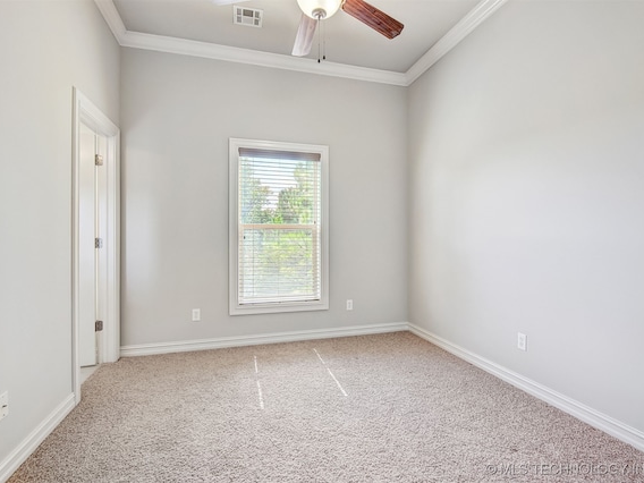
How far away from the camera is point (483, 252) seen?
2892 millimetres

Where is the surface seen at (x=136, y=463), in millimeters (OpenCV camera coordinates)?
(-922, 1104, 1738)

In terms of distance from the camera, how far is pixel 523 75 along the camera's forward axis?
8.15ft

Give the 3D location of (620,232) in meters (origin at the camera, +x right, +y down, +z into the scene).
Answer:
(1.65, -0.05, 1.86)

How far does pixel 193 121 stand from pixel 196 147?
0.84ft

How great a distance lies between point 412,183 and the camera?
3960 mm

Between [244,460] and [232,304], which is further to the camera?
[232,304]

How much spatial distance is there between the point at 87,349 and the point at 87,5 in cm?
271

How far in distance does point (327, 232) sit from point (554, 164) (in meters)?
2.16

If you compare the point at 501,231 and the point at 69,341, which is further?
the point at 501,231

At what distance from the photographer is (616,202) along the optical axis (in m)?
1.89

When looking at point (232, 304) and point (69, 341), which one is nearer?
point (69, 341)

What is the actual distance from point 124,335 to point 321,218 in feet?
7.25

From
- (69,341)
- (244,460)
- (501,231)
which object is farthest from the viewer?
(501,231)

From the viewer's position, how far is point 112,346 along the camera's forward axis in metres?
3.10

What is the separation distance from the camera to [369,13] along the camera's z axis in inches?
83.3

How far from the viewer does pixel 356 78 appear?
3.85 m

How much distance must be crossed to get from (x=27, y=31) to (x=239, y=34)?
179 cm

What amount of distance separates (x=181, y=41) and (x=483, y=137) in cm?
291

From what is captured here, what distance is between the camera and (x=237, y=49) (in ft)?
11.3

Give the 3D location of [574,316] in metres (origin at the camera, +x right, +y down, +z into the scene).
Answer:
(1.59, 0.48, 2.14)

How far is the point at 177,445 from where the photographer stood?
1.88m

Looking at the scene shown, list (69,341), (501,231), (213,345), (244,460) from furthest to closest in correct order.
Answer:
(213,345) → (501,231) → (69,341) → (244,460)
